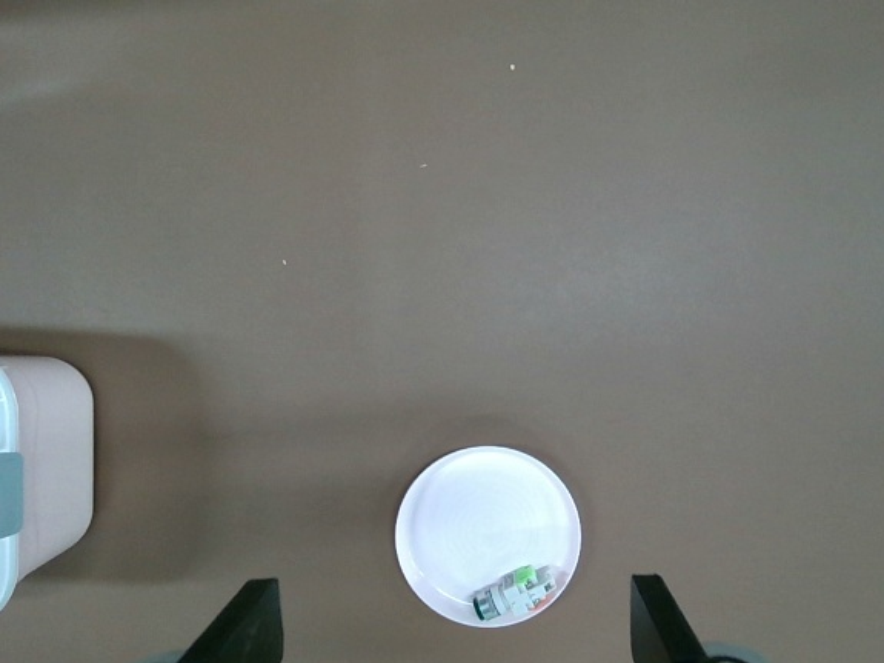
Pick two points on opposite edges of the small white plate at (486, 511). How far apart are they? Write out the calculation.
True size ~ 18.4 cm
Opposite edges: (395, 536), (580, 536)
Apparent size = 580 - 395 = 185 px
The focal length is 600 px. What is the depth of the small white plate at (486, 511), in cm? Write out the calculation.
Depth = focal length * true size / apparent size = 600 * 18.4 / 185 = 59.7 cm
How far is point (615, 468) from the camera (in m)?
0.601
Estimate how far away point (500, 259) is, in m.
0.588
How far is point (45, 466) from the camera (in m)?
0.504
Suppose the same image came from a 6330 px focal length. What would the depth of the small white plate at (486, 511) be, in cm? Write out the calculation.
Depth = focal length * true size / apparent size = 6330 * 18.4 / 185 = 629.6 cm
